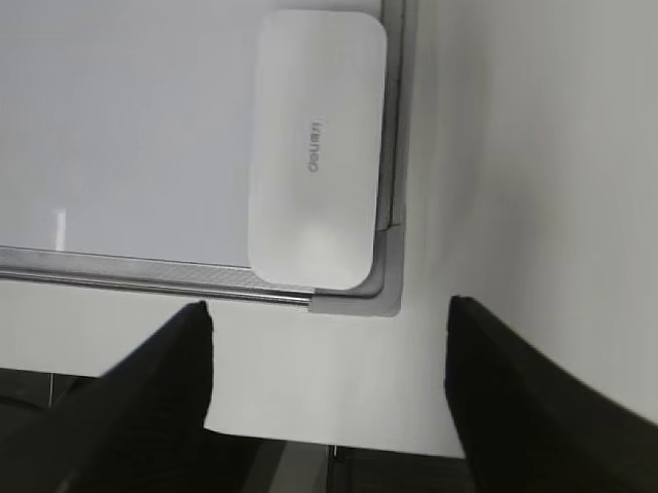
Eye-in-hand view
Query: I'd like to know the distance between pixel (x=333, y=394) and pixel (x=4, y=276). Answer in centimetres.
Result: 19.6 cm
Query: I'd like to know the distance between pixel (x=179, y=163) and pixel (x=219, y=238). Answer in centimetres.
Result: 4.7 cm
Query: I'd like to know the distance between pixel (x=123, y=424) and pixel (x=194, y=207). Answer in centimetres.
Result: 21.1 cm
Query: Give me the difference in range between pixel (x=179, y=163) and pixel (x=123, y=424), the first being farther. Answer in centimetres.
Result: 20.3 cm
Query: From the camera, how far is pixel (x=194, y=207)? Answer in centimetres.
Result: 27.5 cm
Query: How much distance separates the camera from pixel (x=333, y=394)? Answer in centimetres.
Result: 27.6 cm
